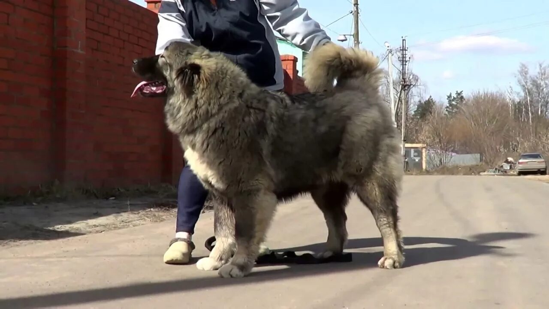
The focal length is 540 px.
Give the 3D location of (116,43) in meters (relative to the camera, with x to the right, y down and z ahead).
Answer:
(-2.74, -1.92, 9.38)

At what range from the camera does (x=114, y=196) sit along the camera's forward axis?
28.9ft

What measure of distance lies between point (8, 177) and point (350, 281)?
5184 millimetres

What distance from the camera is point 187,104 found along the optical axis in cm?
397

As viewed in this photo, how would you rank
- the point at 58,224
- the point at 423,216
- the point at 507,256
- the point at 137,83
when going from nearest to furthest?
the point at 507,256, the point at 58,224, the point at 423,216, the point at 137,83

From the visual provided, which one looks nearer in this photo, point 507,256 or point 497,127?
point 507,256

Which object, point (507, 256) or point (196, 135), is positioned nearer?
point (196, 135)

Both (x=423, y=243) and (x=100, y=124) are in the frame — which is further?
(x=100, y=124)

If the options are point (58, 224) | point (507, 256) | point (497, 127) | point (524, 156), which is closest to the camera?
point (507, 256)

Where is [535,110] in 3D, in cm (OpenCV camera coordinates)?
(3446, -585, 7162)

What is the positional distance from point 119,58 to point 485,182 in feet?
44.5

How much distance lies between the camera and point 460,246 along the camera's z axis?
5234mm

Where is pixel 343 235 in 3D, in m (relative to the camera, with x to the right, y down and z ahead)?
(0.60, 0.71, 4.72)

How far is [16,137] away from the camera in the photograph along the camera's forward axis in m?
7.20

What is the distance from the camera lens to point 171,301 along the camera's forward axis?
10.6 feet

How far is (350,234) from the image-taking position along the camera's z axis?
20.1 ft

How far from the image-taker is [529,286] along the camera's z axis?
3662 millimetres

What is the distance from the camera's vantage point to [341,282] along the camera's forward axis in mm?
3732

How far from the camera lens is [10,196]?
699cm

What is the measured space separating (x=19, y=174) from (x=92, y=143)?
158 cm

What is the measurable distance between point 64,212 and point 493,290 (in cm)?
519

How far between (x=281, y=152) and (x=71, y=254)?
6.38 feet

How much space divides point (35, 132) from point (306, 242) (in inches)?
169
